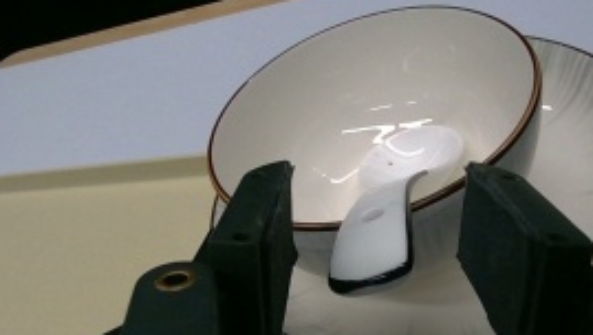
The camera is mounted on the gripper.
Estimate depth: the surface at (142, 234). -> The camera is 0.275 meters from the surface at (142, 234).
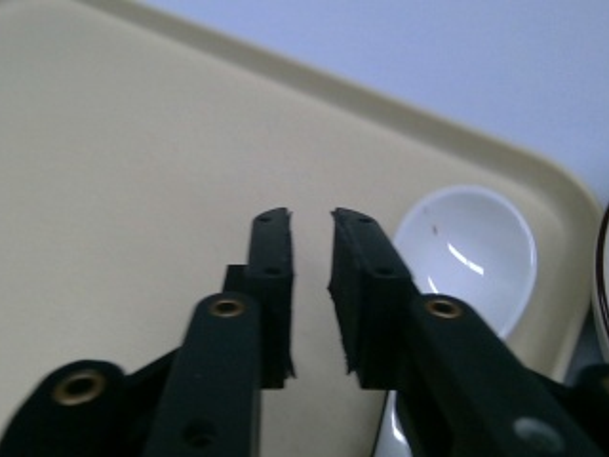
Estimate depth: the surface at (316, 317). -> The camera is 0.140 meters from the surface at (316, 317).
